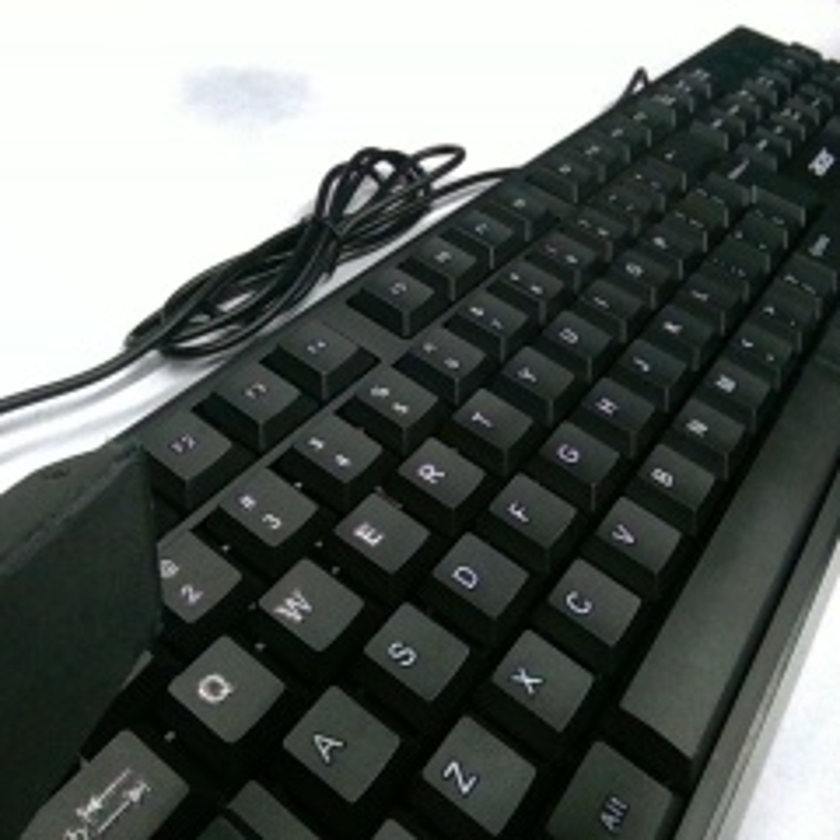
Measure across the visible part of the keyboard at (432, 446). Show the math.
Actual span ~ 13.0 cm
Edge pixels: (224, 364), (809, 597)
Span in the image = sqrt((809 - 224)**2 + (597 - 364)**2) = 630 px
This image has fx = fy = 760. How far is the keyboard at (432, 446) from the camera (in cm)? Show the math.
Depth = focal length * actual span / span in the image = 760 * 13.0 / 630 = 15.7 cm
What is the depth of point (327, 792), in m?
0.11
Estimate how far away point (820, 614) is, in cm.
16.5
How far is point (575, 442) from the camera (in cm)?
16.4
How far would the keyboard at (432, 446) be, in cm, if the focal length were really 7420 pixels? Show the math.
Depth = focal length * actual span / span in the image = 7420 * 13.0 / 630 = 153.1 cm
